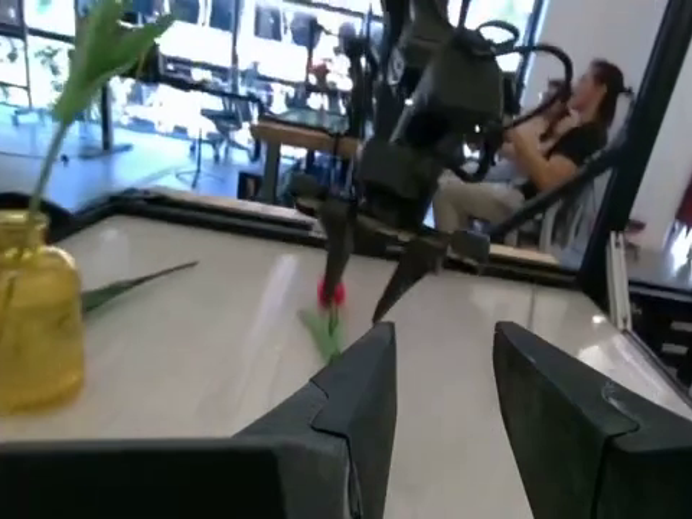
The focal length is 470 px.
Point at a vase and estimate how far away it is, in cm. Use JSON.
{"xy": [18, 281], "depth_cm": 28.9}
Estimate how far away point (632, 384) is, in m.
0.516
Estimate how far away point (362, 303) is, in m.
0.572
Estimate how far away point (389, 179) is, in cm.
36.2
